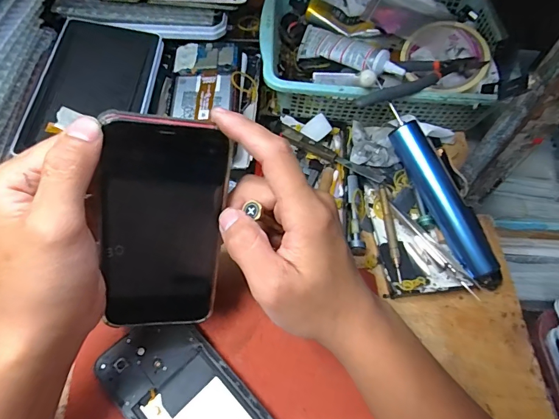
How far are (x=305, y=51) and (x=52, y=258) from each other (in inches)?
14.49

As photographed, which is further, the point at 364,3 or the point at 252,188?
the point at 364,3

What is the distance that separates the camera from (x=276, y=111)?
17.84 inches

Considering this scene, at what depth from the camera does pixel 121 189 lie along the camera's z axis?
23.2 centimetres

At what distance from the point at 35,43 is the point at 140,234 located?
0.820 ft

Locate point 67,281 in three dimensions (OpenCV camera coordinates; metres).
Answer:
(-0.105, 0.035, 0.192)

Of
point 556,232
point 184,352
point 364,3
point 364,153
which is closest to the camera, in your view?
point 184,352

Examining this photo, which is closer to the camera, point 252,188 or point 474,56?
point 252,188

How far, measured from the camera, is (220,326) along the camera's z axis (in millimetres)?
329

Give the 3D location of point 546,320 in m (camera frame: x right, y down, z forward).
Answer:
(0.256, 0.106, 0.371)

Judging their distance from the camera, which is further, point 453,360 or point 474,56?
point 474,56

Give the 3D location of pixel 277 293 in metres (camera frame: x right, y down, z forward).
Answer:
(-0.001, 0.046, 0.215)

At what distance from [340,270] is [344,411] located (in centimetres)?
13.5

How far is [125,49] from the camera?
41.3 cm

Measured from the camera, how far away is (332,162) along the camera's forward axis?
0.404 meters

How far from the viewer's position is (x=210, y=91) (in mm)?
397

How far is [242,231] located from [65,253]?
9.1 centimetres

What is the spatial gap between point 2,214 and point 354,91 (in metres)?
0.302

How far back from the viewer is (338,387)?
305mm

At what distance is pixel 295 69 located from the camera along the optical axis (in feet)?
1.529

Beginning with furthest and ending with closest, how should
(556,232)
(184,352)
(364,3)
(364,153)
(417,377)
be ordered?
(556,232) > (364,3) > (364,153) > (184,352) > (417,377)

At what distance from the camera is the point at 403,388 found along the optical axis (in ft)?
0.774

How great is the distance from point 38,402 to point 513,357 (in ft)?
1.152
